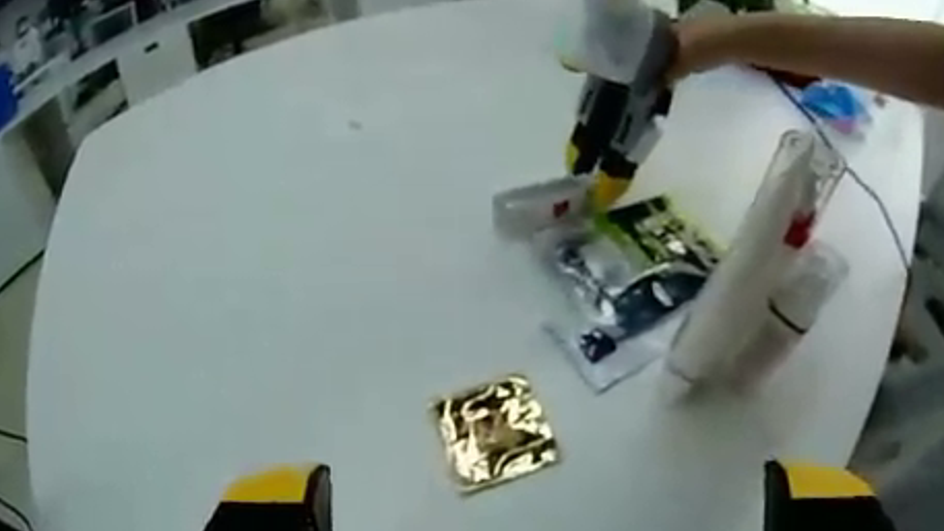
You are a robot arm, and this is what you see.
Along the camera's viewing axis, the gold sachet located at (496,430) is 24.7 centimetres out.
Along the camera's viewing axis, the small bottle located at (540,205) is 35.2 centimetres out.
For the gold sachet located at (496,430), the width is 6.3 centimetres.
